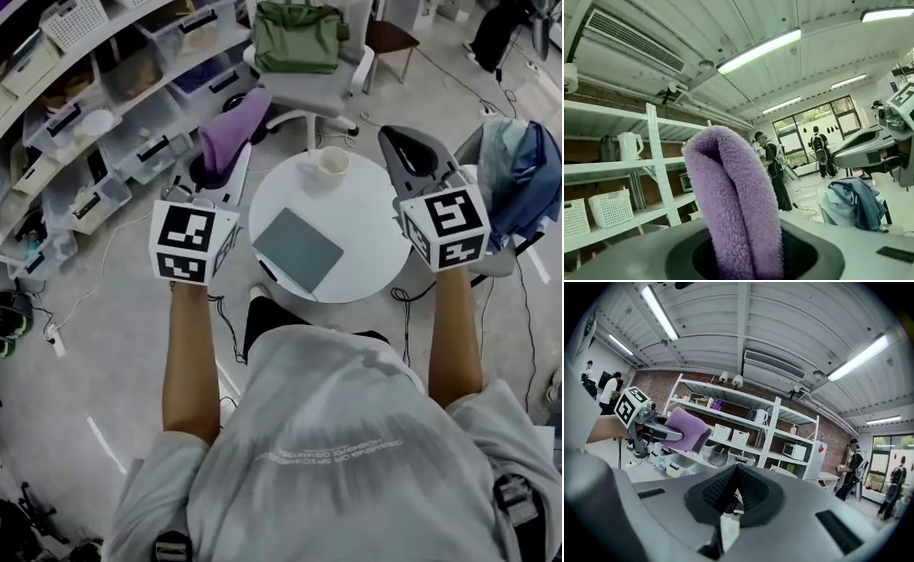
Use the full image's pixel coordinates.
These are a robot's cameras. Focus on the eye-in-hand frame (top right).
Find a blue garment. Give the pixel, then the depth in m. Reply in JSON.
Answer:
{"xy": [853, 202], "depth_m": 0.699}

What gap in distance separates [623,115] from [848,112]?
610.9 centimetres

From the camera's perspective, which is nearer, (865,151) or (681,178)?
(865,151)

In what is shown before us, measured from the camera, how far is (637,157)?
1019 millimetres

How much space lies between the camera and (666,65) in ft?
4.84

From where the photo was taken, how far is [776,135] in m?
5.12

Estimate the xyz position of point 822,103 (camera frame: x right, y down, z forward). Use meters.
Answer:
(3.139, -1.393, 4.541)

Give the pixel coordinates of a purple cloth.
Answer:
(737,212)

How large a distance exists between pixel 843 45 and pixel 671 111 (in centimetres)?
383.1

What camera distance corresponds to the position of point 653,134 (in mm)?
1172

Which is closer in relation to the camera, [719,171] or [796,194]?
[719,171]

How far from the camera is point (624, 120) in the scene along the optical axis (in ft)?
3.39

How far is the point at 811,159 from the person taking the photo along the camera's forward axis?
4913 mm

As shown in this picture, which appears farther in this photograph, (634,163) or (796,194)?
(796,194)

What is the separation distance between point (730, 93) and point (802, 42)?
1.97 meters

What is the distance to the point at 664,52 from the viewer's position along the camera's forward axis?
1.38 metres

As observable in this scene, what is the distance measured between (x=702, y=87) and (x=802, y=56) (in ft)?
7.21

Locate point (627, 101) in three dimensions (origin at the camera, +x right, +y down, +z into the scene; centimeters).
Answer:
(-155.7, -54.6, 159.4)

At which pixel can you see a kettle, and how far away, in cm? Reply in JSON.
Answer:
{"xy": [630, 146], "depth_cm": 98.2}

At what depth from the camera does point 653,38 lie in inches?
52.33
